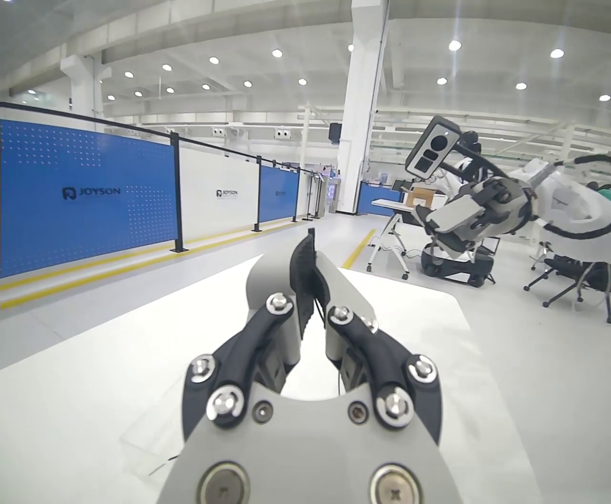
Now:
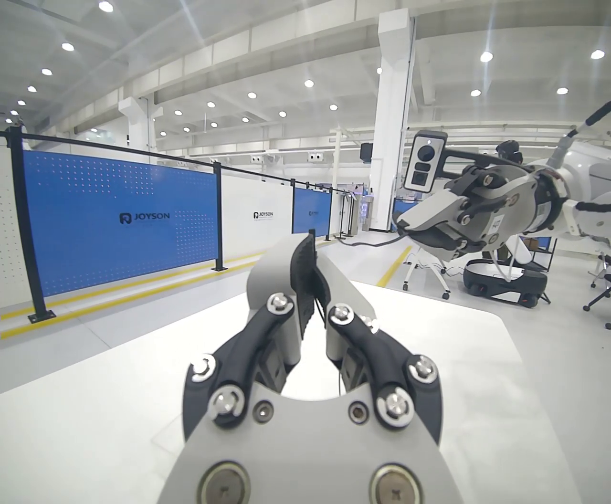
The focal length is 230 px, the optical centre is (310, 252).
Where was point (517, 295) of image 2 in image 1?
[467, 275]
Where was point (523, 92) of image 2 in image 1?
[487, 84]
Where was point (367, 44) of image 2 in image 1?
[339, 18]
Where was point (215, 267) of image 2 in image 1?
[174, 248]
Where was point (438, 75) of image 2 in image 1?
[408, 59]
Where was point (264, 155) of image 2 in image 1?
[227, 128]
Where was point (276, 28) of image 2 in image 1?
out of view
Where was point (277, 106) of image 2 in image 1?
[241, 75]
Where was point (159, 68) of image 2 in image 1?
[109, 24]
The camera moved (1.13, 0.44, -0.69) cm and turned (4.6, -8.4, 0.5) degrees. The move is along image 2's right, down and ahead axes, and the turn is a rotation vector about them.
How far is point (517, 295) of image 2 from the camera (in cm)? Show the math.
In image 1: (467, 275)
Lens distortion: too large to triangulate
Estimated depth ≈ 206.2 cm
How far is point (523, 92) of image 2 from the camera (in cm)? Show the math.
In image 1: (487, 84)
Lens distortion: too large to triangulate
Estimated depth ≈ 407.6 cm
